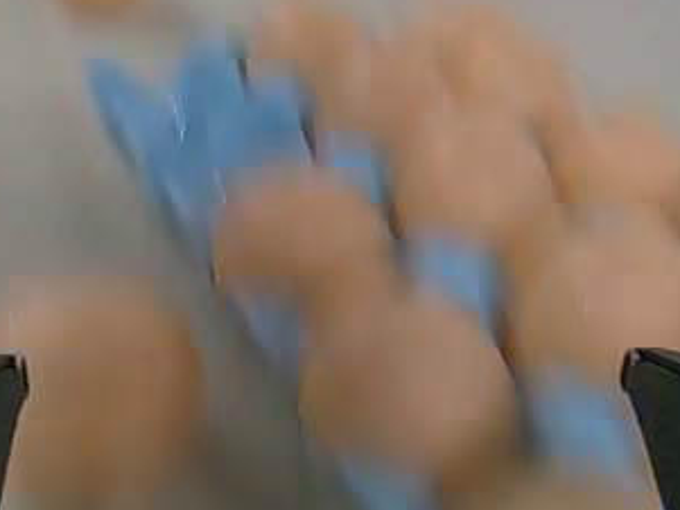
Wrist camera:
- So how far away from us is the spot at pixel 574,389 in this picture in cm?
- Roughly 18.2 cm
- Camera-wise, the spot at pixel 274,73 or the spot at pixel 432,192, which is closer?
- The spot at pixel 432,192
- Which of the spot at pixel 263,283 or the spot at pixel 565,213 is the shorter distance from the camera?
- The spot at pixel 263,283
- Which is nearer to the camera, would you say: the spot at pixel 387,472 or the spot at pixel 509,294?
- The spot at pixel 387,472
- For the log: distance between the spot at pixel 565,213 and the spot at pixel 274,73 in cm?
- Roughly 10.9 cm
